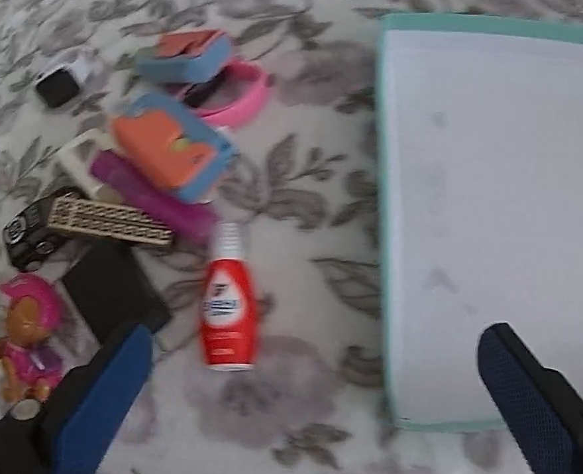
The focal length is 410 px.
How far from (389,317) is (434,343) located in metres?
0.037

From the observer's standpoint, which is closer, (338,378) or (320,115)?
(338,378)

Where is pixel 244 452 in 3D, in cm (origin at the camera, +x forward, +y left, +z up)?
(18.2, 2.4, -10.7)

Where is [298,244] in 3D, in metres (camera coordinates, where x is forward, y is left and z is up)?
(0.216, -0.004, -0.004)

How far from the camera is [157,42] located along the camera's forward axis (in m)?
0.297

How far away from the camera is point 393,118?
23.0 cm

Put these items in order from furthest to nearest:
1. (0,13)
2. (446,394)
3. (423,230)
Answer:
(0,13)
(423,230)
(446,394)

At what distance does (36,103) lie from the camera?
0.305 metres

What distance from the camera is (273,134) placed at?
24.4 centimetres

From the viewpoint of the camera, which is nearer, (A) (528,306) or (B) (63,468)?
(B) (63,468)

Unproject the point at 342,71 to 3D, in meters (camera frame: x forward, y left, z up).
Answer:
(0.252, -0.033, 0.109)

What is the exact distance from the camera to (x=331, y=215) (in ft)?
0.718

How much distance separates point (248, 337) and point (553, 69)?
0.857ft

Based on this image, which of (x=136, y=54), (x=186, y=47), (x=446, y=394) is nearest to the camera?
(x=446, y=394)

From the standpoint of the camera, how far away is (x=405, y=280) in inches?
7.75

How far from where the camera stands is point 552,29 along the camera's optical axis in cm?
20.6

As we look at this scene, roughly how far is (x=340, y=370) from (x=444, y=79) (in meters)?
0.187

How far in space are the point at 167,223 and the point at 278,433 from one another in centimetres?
12.4

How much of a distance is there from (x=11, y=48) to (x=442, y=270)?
0.502m

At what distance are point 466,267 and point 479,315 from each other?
0.025 meters

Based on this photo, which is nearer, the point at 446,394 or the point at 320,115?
the point at 446,394

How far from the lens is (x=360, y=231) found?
21.3cm

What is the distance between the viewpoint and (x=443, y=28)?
0.224 metres
